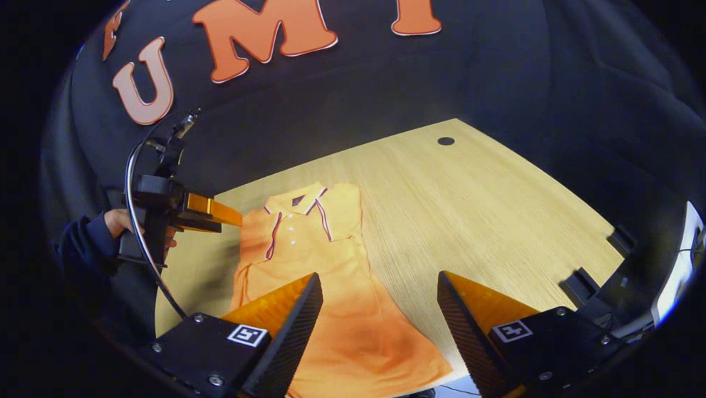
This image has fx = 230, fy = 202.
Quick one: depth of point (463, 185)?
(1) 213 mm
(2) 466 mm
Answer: (2)
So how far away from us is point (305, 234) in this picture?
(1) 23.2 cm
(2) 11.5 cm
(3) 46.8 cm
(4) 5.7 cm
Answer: (3)
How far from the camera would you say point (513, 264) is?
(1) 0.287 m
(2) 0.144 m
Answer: (1)
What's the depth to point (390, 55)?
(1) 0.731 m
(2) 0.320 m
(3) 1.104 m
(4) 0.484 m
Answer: (4)
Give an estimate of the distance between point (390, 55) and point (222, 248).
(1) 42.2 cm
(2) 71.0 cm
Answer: (2)
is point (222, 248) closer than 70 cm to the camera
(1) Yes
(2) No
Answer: (1)
